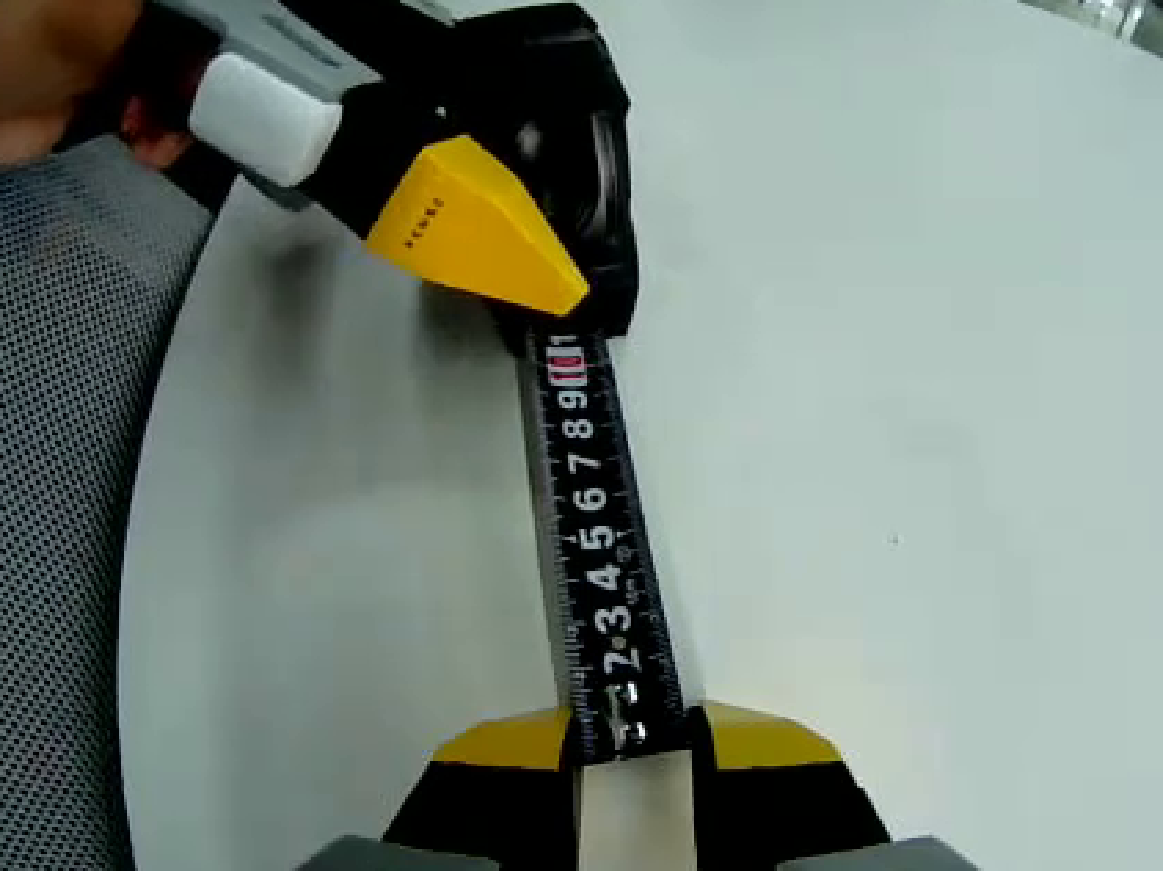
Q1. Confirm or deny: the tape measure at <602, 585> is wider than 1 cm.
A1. yes

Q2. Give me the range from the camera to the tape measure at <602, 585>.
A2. roughly 4.7 in

